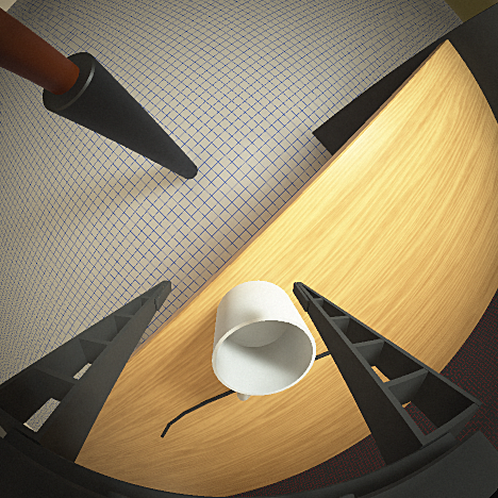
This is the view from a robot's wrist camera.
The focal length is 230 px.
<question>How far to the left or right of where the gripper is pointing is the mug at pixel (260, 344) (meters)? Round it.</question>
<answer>0.03 m to the right</answer>
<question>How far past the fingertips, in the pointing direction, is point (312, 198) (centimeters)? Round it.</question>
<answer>10 cm</answer>
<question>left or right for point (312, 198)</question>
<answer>right</answer>
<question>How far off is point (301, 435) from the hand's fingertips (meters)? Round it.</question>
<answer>0.39 m</answer>
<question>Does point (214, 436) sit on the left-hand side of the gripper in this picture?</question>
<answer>yes</answer>
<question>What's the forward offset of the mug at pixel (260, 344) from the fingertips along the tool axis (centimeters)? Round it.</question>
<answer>9 cm</answer>
